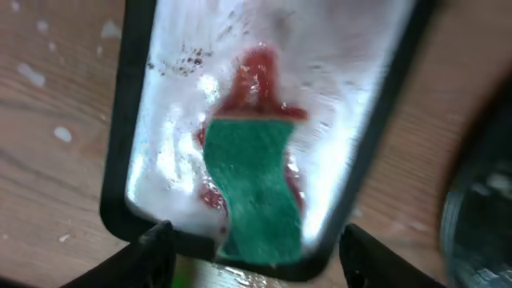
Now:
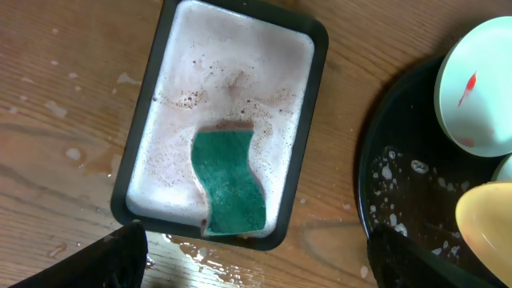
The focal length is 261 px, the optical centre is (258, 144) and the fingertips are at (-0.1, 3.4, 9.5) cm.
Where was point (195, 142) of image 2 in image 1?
[209, 133]
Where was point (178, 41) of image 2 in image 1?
out of view
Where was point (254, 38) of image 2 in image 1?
out of view
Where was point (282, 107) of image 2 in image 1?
[348, 78]
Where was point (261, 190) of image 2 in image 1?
[297, 206]
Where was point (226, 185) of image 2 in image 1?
[248, 201]
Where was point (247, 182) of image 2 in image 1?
[279, 193]
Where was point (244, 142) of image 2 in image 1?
[279, 139]
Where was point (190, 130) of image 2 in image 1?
[203, 110]
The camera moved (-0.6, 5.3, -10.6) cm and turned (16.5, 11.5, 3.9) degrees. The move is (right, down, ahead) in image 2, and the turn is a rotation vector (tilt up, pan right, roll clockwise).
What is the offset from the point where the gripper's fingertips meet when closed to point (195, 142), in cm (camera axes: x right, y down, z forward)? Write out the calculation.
Match in image 1: (209, 133)
Lens distortion: small
Corrected for the turn = (209, 133) rotated by (-16.5, -11.5, -3.9) degrees = (151, 217)
Parallax in y = 217 - 142 = 75 px
Pixels from centre = 217 - 144 = 73 px
Depth = (focal length * move down - pixels from centre * move ahead) / parallax = (261 * 5.3 - 73 * (-10.6)) / 75 = (1383.3 - (-773.8)) / 75 = 2157.1 / 75 = 28.8 cm
Right of the camera = (x - centre x) * depth / focal length = (195 - 258) * 28.8 / 261 = -7.0 cm
Down from the camera = (y - centre y) * depth / focal length = (142 - 144) * 28.8 / 261 = -0.2 cm
From the fingertips = (right, down, depth) - fingertips = (-7.0, -0.2, 28.8) - (-0.1, 3.4, 9.5) = (-6.9, -3.6, 19.3) cm
Would the fingertips close on that exact spot? no
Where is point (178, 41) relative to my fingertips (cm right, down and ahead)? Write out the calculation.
Match in image 1: out of view, so can't triangulate
Depth ≈ 29.5 cm
Right of the camera ≈ -9.0 cm
Down from the camera ≈ -11.8 cm
From the fingertips = (right, down, depth) - fingertips = (-9.0, -11.8, 29.5) - (-0.1, 3.4, 9.5) = (-8.9, -15.2, 20.0) cm
Would the fingertips close on that exact spot? no
